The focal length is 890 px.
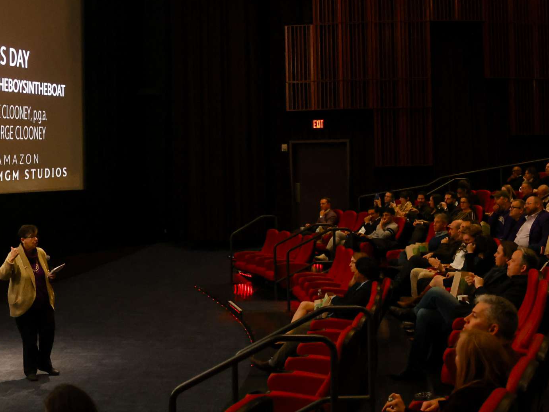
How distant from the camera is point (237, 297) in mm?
10358

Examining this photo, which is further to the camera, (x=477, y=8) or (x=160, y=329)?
(x=477, y=8)

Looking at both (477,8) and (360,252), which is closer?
(360,252)

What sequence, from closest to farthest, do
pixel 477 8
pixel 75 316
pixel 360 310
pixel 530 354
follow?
pixel 530 354 < pixel 360 310 < pixel 75 316 < pixel 477 8

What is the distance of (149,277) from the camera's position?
39.7 feet

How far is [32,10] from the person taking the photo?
1025cm

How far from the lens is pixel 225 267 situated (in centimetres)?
1305

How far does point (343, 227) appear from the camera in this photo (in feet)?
41.5

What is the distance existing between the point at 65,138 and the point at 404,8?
6.56 meters

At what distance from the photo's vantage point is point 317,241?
11127 mm

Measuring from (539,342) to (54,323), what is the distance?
4.69m

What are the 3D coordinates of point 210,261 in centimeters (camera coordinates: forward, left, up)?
(1361, 97, -83)

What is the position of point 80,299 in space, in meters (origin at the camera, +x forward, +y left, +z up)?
(10.61, 2.29, -1.09)

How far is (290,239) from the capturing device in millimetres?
11112

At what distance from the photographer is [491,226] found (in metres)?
9.81

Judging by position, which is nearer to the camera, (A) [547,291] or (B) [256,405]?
(B) [256,405]

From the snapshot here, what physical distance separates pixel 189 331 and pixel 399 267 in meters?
2.15

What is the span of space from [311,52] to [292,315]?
806 cm

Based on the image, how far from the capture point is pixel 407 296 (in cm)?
815

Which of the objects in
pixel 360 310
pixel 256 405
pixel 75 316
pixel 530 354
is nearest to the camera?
pixel 256 405

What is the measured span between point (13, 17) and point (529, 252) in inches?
249

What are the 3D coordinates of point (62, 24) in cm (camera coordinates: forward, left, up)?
(1117, 269, 231)

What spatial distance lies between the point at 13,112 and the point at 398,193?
715cm
